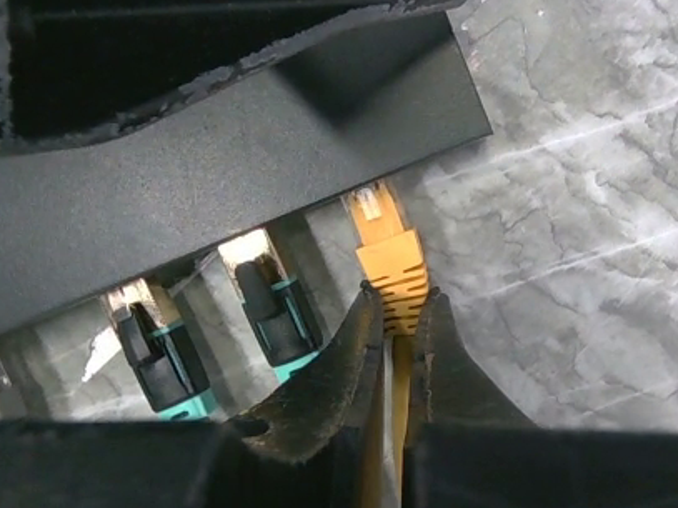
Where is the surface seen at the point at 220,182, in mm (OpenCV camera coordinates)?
(-23, -14, 133)

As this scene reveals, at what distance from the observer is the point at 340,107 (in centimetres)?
12.6

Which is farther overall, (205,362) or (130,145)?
(205,362)

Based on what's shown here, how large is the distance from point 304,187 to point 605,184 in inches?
2.74

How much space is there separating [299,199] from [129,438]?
3.84 inches

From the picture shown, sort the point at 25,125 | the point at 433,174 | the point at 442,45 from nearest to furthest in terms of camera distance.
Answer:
1. the point at 25,125
2. the point at 442,45
3. the point at 433,174

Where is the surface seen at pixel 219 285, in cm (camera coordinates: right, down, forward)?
(-2.8, 0.7, 16.3)

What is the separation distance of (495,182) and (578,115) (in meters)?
0.024

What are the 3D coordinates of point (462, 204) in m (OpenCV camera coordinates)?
(0.029, -0.012, 0.151)

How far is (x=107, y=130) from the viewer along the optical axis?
71 millimetres

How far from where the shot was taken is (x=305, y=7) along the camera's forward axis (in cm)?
8.4

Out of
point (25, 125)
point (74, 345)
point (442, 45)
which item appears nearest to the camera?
point (25, 125)

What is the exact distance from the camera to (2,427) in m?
0.038

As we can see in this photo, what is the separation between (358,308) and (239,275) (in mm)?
28

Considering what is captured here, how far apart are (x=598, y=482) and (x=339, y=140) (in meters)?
0.103

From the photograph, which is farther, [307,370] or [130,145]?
[130,145]

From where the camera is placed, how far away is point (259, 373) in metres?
0.165

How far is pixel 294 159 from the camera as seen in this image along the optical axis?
13.0 centimetres

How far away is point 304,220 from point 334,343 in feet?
0.174

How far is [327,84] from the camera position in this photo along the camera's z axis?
4.96 inches

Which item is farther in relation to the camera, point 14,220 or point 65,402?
point 65,402

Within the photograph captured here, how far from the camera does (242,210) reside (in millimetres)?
134

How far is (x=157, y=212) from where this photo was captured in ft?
0.449
